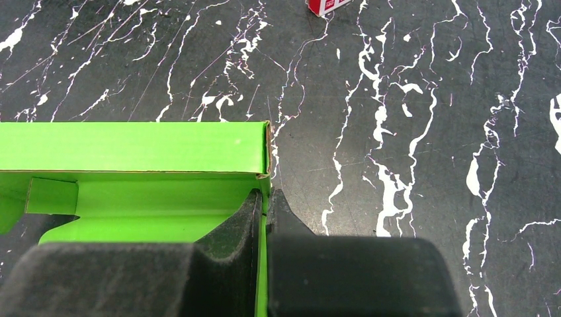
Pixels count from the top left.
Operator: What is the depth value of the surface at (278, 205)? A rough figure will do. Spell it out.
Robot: Eleven centimetres
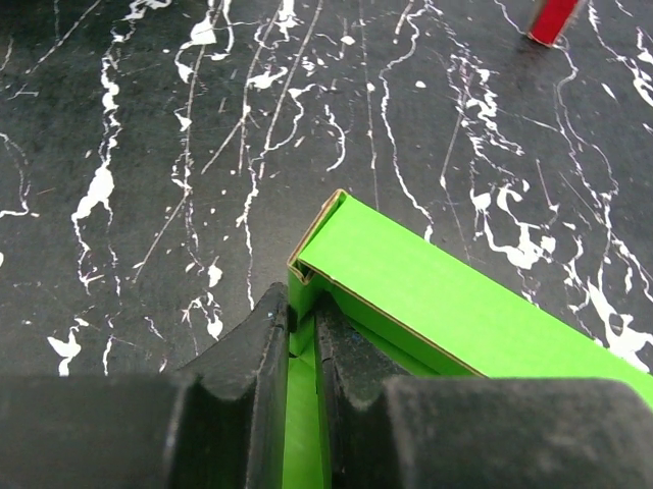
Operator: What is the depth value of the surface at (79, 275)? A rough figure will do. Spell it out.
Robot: Eighteen centimetres
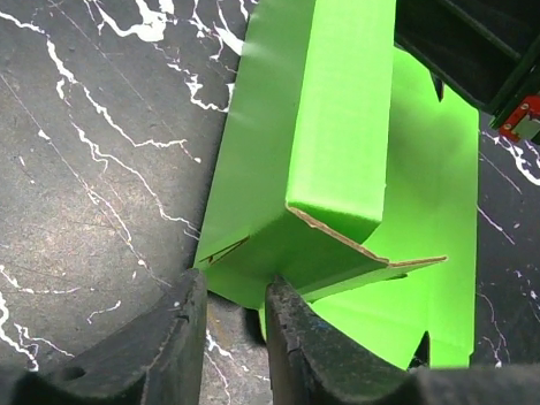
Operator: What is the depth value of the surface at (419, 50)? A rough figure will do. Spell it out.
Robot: Nineteen centimetres
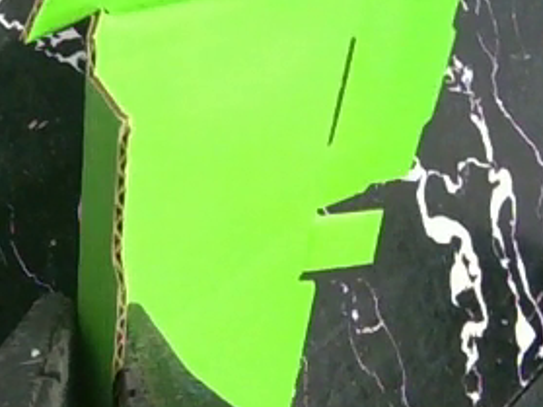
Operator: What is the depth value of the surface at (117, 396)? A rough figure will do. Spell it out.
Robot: Eleven centimetres
